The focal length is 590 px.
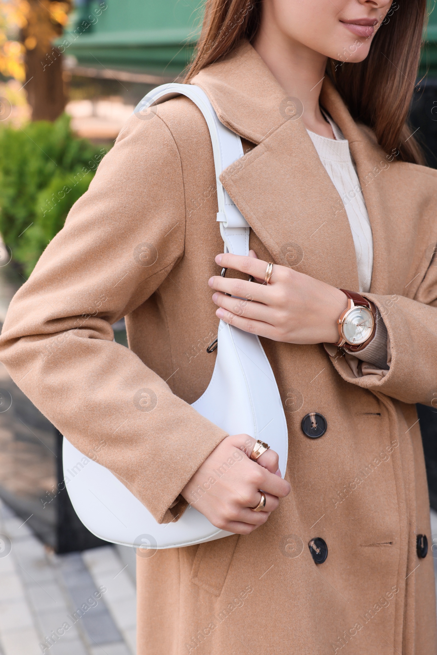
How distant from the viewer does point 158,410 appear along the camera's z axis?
3.63 feet

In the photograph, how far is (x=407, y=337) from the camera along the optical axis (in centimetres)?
135

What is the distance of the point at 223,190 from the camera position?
1.17 m

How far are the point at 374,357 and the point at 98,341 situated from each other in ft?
2.08

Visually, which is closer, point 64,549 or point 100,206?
point 100,206

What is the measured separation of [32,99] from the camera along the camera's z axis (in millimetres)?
8836

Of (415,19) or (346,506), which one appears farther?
(415,19)

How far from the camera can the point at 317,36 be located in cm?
131

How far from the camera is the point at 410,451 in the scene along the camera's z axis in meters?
1.45

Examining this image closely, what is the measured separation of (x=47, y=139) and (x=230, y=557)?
211 inches

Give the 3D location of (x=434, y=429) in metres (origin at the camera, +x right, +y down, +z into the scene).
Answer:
(1.34, 0.63, 3.68)

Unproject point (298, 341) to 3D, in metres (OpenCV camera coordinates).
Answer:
(0.17, 0.03, 1.23)

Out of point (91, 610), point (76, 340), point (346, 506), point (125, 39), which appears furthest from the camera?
point (125, 39)

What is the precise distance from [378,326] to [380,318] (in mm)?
18

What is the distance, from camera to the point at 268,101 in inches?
52.3

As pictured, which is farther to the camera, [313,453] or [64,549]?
[64,549]

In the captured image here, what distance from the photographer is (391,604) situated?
1399mm

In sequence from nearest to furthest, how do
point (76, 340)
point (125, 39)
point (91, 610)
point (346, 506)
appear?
point (76, 340) → point (346, 506) → point (91, 610) → point (125, 39)

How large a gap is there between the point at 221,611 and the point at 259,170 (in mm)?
920

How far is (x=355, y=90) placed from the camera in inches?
69.9

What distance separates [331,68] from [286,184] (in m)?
0.74

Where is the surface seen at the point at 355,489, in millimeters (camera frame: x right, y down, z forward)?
(312, 369, 1346)

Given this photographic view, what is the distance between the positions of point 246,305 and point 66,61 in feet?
43.4
